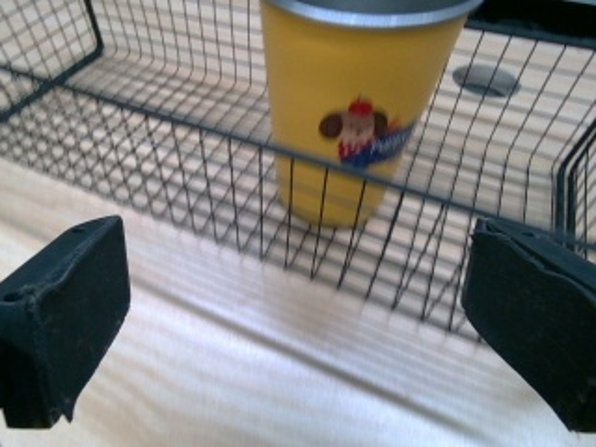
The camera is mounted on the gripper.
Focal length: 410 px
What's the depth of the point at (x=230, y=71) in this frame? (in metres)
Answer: 0.322 metres.
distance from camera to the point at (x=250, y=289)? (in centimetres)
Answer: 19.4 centimetres.
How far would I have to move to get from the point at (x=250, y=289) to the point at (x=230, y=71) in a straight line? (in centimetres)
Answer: 20.3 centimetres.
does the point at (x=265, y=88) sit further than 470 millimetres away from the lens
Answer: No.
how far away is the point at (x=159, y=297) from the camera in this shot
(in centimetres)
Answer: 18.8 centimetres.
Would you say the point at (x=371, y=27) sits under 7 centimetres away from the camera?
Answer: No.
